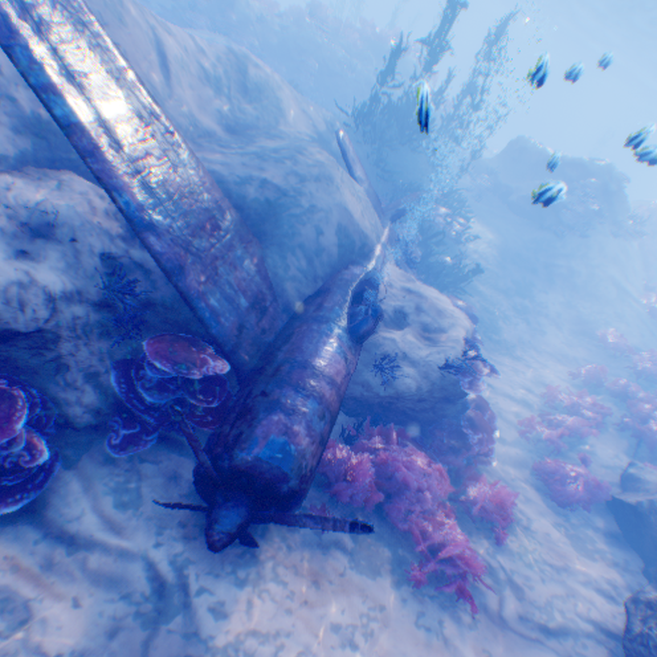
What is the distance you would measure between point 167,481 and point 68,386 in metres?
1.78

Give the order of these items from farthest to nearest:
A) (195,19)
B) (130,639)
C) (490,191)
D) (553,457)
(490,191), (195,19), (553,457), (130,639)

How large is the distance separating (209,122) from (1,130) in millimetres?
4614

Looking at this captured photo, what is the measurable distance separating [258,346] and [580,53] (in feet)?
228

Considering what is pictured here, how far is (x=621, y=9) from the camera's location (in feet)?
103

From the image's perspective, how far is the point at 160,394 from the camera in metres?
5.55

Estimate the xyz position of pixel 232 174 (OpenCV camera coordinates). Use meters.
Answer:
(-1.88, -3.02, 8.77)

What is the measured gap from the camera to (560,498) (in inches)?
378

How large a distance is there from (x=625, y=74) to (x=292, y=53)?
1943 inches

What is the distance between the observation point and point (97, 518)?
16.3 feet

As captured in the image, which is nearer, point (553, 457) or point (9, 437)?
point (9, 437)

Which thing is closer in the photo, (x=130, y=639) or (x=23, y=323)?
(x=130, y=639)

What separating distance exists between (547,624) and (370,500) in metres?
3.50

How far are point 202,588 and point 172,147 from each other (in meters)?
6.12

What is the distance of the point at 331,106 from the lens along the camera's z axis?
24.8 m

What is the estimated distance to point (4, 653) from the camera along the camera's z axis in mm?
3828

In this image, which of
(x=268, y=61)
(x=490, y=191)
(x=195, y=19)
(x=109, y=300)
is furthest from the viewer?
(x=490, y=191)

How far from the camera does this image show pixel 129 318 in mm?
6027

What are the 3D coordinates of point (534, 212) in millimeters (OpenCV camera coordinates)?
(10520, -5821, 21598)

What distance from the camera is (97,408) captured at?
18.9 feet

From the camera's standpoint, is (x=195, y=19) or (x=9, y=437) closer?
(x=9, y=437)

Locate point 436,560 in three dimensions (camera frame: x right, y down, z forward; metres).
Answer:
(1.68, 3.62, 6.24)

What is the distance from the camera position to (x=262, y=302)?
7.65m
